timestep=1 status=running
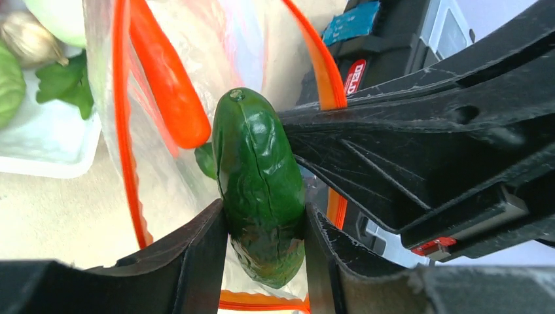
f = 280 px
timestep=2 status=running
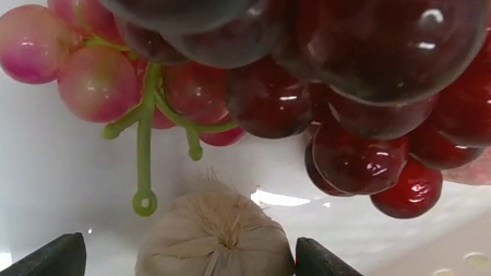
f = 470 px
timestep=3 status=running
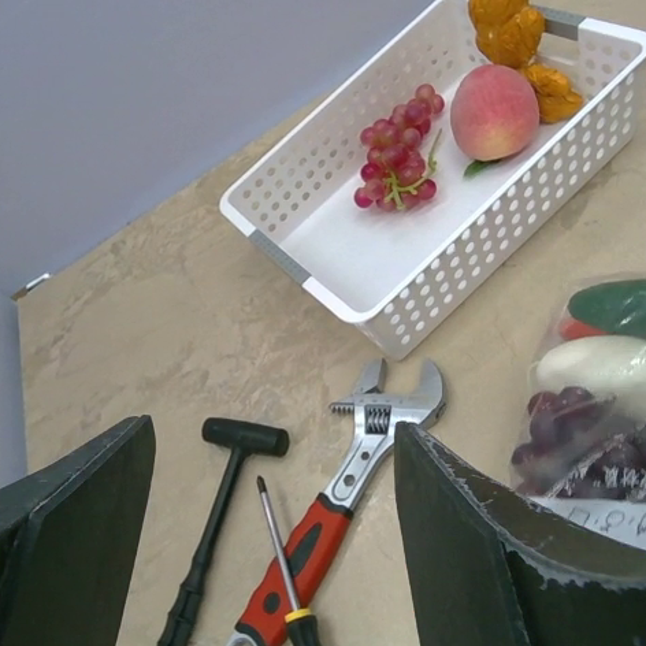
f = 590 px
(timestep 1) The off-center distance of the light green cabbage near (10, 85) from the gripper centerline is 22 cm left.
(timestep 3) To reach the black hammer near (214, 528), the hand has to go left.
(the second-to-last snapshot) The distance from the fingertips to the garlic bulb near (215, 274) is 2 cm.
